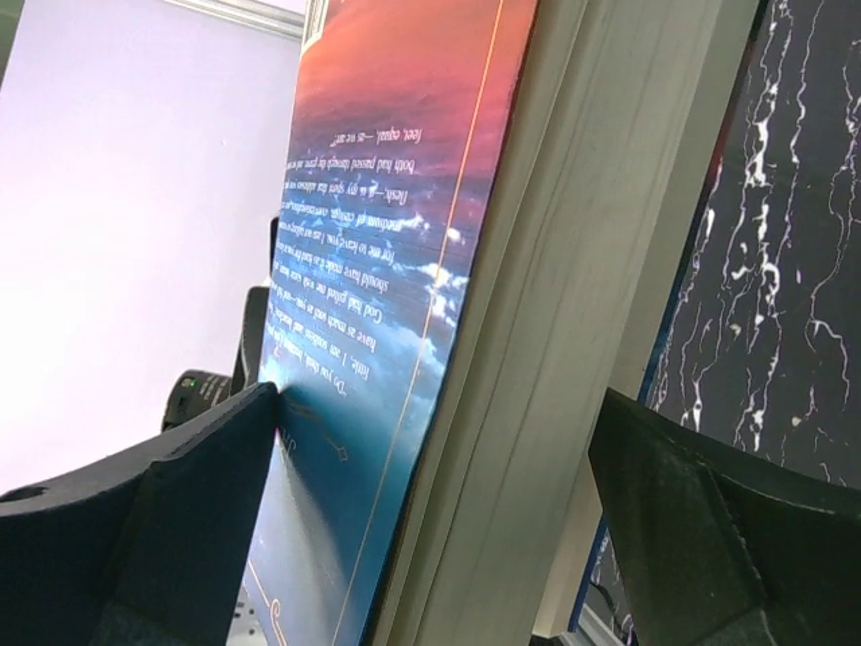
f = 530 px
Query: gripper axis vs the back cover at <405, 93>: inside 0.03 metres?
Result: No.
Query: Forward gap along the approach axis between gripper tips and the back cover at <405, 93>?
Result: 28 millimetres.
